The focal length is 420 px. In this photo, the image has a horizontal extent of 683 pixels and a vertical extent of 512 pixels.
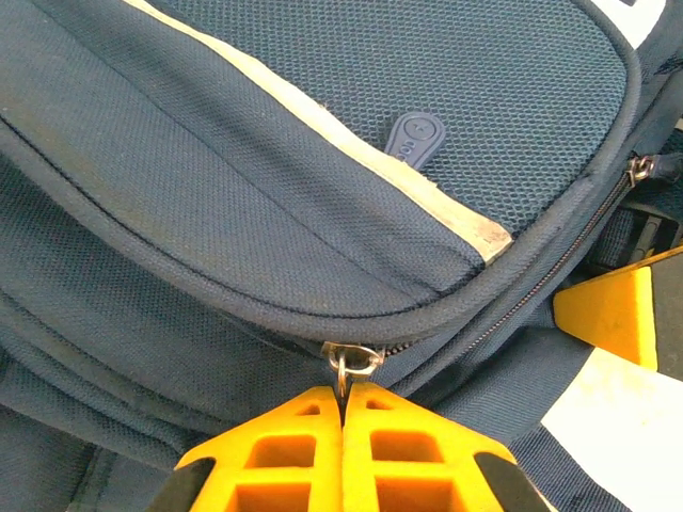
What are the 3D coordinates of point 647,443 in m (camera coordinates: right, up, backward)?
(0.144, -0.087, -0.193)

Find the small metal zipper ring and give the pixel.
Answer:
(352, 357)

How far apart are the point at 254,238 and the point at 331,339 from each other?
25 mm

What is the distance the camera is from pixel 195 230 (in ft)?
0.27

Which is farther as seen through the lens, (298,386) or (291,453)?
(298,386)

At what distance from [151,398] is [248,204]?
0.184ft

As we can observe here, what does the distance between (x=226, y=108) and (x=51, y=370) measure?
0.08 m

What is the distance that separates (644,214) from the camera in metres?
0.14

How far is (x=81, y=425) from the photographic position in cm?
10.7

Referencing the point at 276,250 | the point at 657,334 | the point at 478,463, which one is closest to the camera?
the point at 478,463

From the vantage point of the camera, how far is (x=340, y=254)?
0.287ft

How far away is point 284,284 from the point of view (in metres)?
0.08

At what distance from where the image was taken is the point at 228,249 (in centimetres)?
8.1

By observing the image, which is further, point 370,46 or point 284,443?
point 370,46

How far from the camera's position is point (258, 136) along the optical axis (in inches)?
3.47

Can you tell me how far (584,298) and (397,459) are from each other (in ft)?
0.34

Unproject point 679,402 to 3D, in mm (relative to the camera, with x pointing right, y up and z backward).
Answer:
(165, -71, -201)

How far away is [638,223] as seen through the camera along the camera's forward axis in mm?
139
